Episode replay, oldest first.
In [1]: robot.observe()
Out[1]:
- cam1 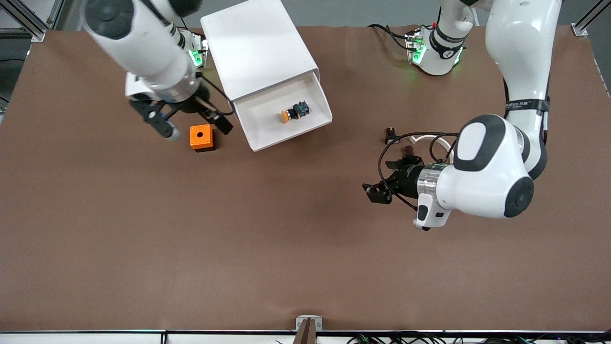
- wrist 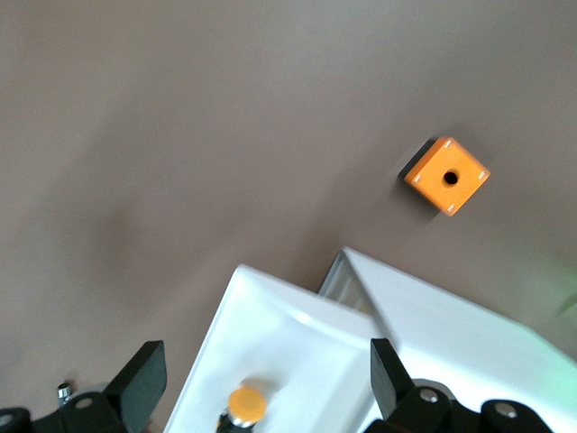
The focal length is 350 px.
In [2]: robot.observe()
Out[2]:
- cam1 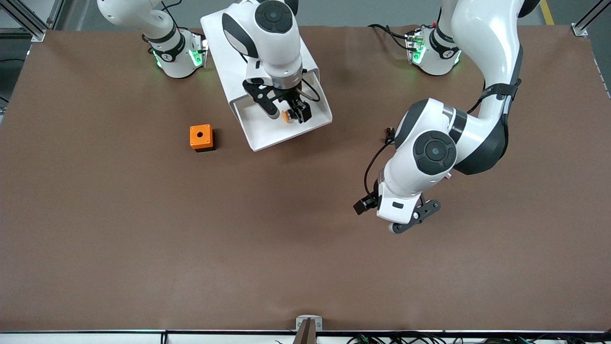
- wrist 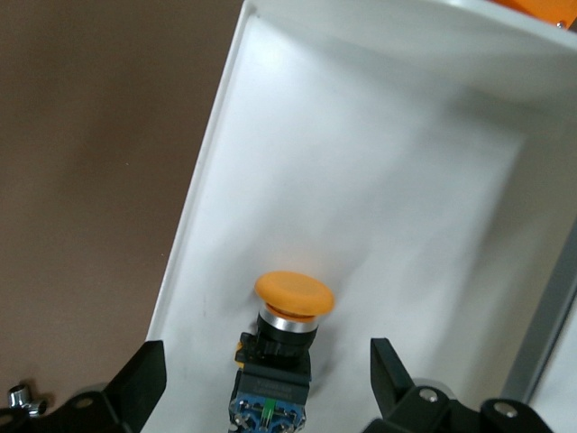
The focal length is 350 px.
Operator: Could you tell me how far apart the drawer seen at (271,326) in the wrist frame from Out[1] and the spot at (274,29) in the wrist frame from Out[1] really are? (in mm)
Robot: About 383 millimetres apart.
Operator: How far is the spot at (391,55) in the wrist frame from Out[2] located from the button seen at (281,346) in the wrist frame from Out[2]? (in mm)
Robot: About 146 millimetres apart.
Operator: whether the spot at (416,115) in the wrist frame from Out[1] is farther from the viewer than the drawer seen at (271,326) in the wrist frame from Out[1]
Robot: yes
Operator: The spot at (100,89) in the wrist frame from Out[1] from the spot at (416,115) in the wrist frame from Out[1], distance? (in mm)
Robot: Somewhere around 451 millimetres.
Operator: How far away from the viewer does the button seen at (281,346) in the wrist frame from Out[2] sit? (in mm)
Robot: Estimated at 157 millimetres.
